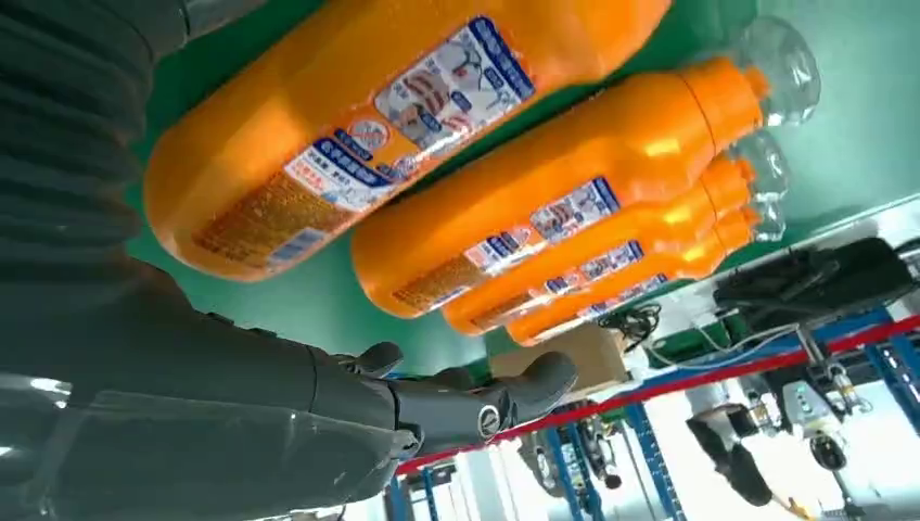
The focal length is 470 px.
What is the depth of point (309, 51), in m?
0.172
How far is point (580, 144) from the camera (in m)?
0.272
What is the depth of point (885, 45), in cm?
32.0
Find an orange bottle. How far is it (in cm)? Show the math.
Position in the image: (662, 228)
Opposite edges: (464, 333), (782, 157)
Size in the image = sqrt((782 - 464)**2 + (333 - 157)**2) = 363 px
Real size ~ 29.8 cm
Distance = focal length * real size / size in the image = 470 * 29.8 / 363 = 38.6 cm
